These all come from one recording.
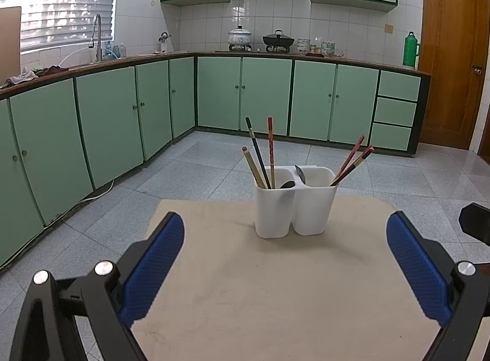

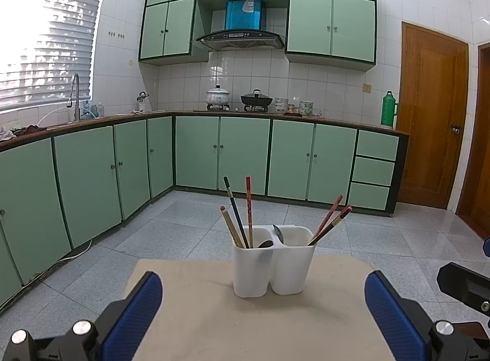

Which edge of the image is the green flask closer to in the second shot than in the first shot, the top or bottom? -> Bottom.
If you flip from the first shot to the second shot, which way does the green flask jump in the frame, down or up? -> Down.
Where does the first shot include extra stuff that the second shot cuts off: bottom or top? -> Bottom.
